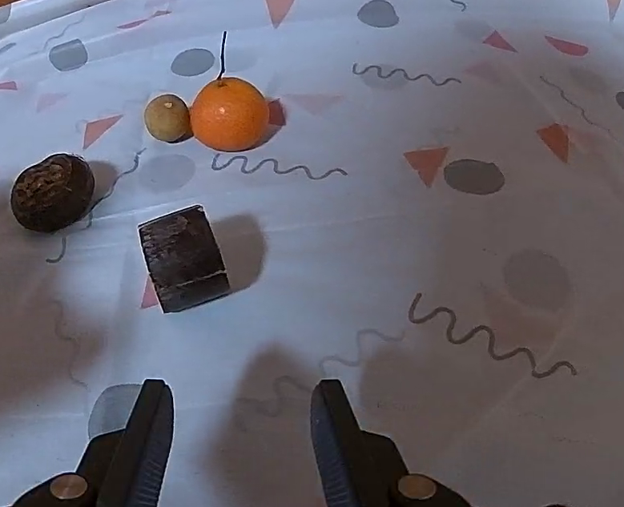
Measured from the camera, the spot at column 504, row 72 is 300 millimetres away.
The camera sees the spot at column 283, row 96 at a depth of 287 millimetres.
Seen from the camera, of the spot at column 569, row 271 and the spot at column 67, row 28 the further one is the spot at column 67, row 28.
Along the camera's viewing axis, the spot at column 323, row 260 is 202 millimetres out.
A straight line from the spot at column 67, row 28 to the spot at column 324, row 324 would be 376 millimetres long.
